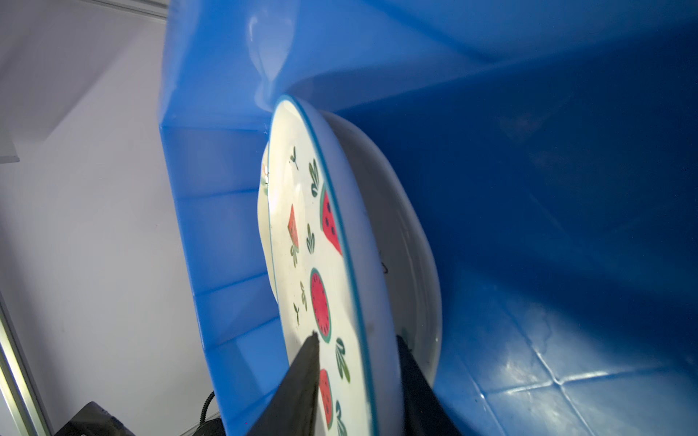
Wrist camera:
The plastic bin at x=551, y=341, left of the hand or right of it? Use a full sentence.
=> With respect to the fingers, the plastic bin at x=551, y=341 is located on the right.
